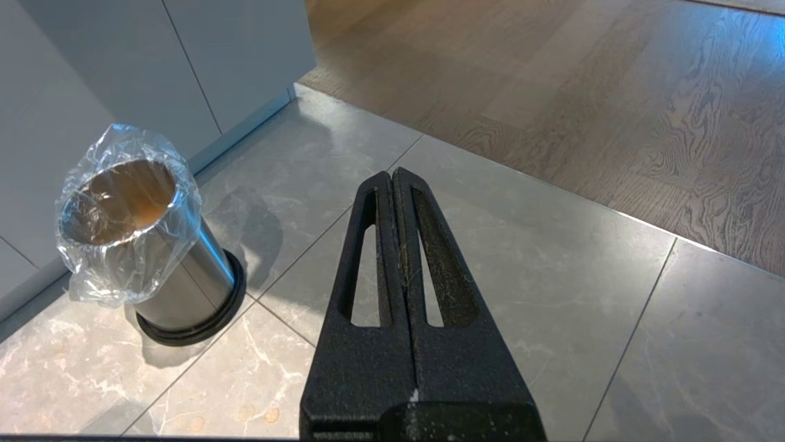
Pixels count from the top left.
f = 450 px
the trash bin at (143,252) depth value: 655 mm
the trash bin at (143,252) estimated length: 373 mm
